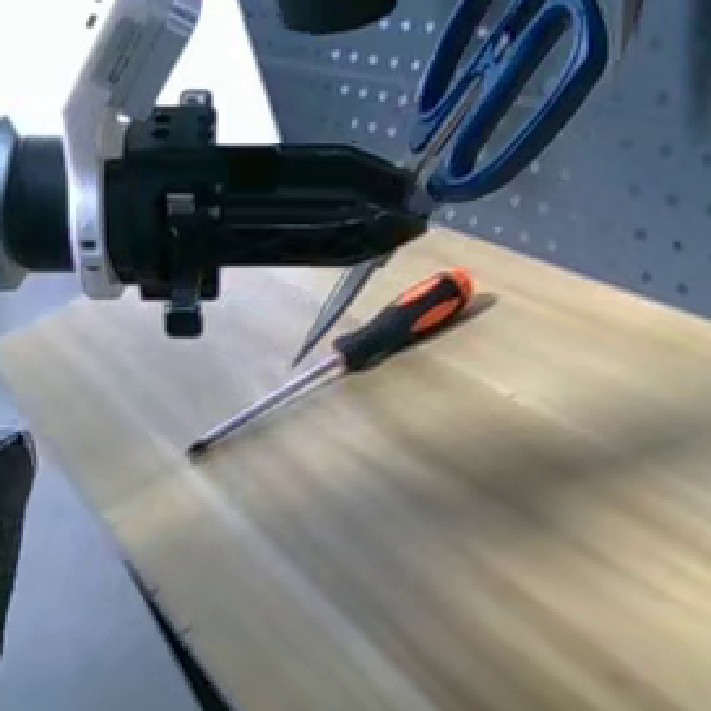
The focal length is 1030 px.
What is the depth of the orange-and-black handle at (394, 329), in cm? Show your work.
Real size ≈ 8.9 cm
Edge pixels: (343, 364), (471, 278)
Size in the image = √((471 - 343)² + (364 - 278)²) = 154 px
Depth = focal length · real size / size in the image = 1030 · 8.9 / 154 = 59.5 cm
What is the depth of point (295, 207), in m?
0.346
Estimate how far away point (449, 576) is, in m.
0.406
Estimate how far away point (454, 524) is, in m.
0.431
